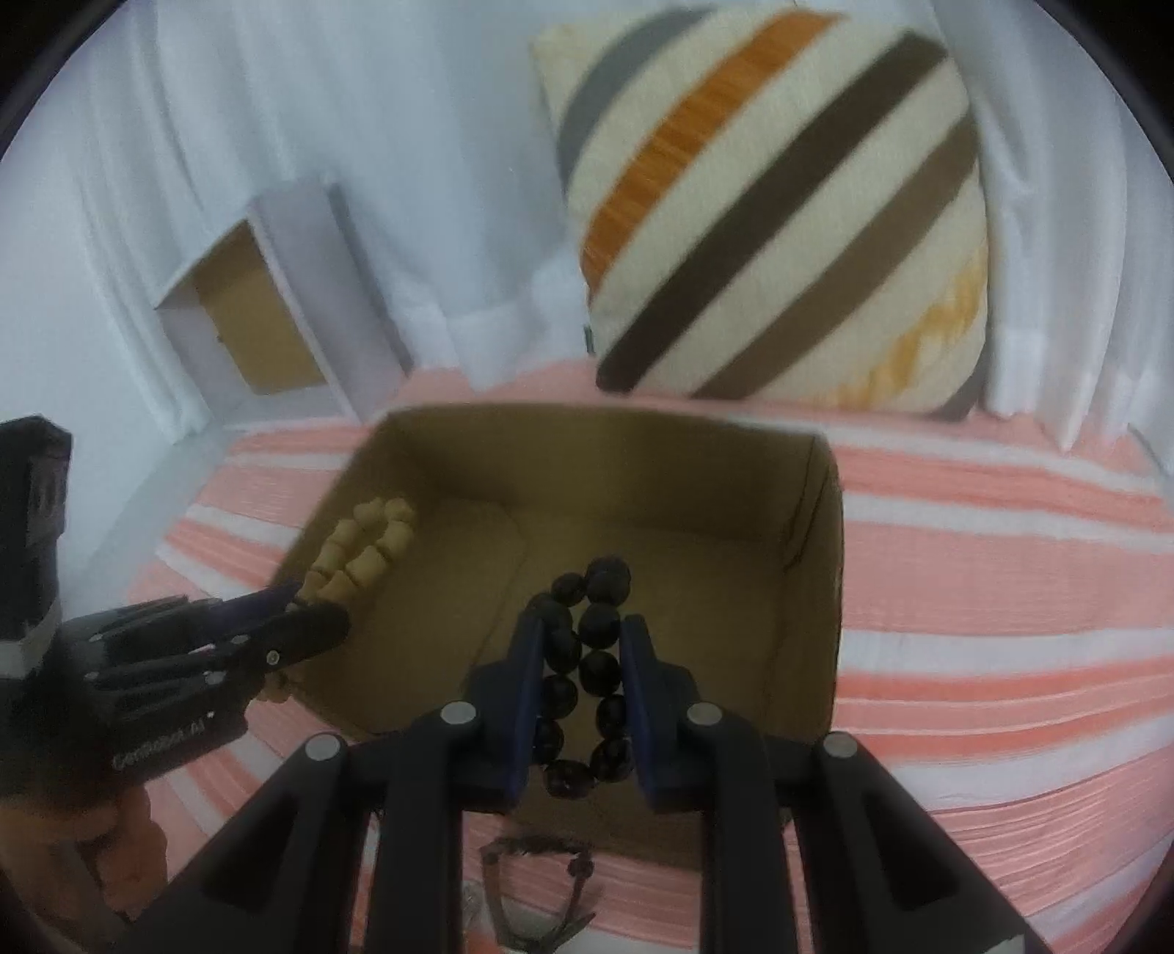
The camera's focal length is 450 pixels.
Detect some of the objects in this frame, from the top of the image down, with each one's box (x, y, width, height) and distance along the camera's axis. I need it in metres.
- white box: [156, 180, 248, 249]; 0.373 m
- brown cardboard box: [278, 405, 564, 460]; 0.279 m

